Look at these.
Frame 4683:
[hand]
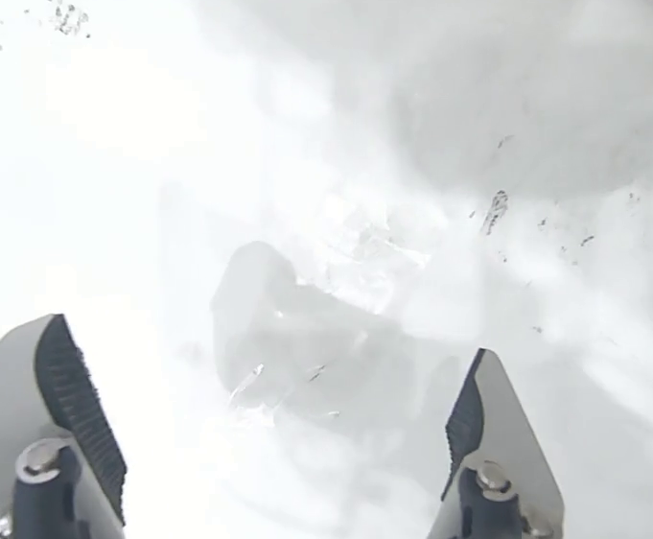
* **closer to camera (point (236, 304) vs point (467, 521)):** Point (467, 521).
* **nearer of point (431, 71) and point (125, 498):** Point (431, 71).
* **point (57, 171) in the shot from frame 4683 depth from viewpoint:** 18 centimetres.
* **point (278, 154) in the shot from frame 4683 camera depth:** 16 centimetres.
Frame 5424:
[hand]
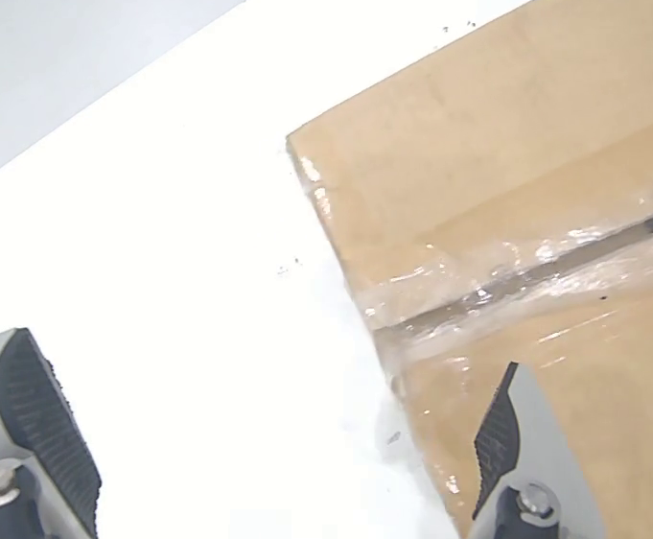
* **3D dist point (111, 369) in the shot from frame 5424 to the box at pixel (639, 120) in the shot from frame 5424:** 42 centimetres.
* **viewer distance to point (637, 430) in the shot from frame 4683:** 15 centimetres.
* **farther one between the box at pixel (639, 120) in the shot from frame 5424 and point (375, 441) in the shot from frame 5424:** Point (375, 441) in the shot from frame 5424.
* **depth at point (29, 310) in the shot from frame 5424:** 45 centimetres.
